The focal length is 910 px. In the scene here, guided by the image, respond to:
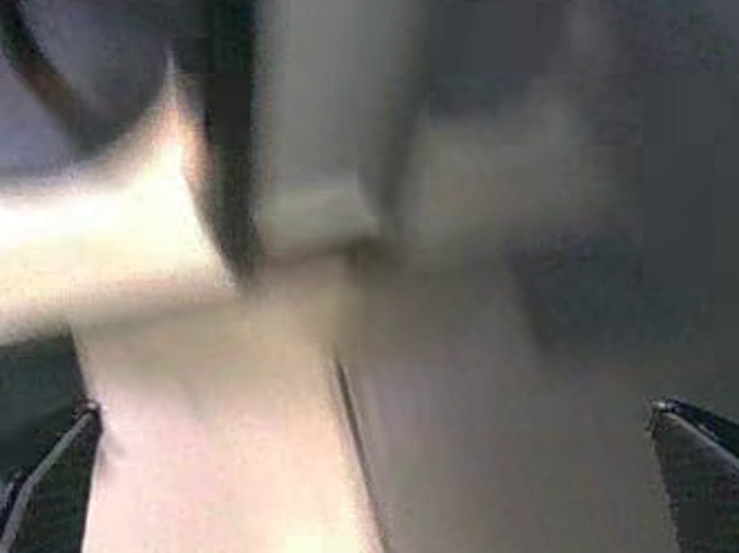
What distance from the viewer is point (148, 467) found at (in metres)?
0.69

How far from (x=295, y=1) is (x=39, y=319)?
0.35m

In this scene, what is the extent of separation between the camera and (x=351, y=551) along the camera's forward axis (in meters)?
0.67

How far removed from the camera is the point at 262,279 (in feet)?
2.66

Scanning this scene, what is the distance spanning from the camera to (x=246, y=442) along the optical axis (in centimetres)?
71.4

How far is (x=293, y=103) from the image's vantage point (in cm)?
66.0

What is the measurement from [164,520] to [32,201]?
0.31 meters

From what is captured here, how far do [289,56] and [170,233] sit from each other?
23.6cm

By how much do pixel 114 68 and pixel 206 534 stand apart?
0.47 m

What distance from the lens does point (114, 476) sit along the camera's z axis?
26.62 inches

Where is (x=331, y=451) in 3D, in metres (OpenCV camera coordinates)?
(-0.032, 0.140, 0.719)

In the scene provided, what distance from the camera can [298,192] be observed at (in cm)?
74.9

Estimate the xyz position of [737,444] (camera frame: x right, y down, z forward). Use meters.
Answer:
(0.040, 0.018, 0.102)

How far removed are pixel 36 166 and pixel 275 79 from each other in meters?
0.29

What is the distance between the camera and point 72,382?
0.72 metres

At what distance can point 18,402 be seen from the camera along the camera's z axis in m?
0.69

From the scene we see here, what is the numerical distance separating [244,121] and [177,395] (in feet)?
0.76

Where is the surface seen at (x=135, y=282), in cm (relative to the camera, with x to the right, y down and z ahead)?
(-20.6, 0.4, 77.5)
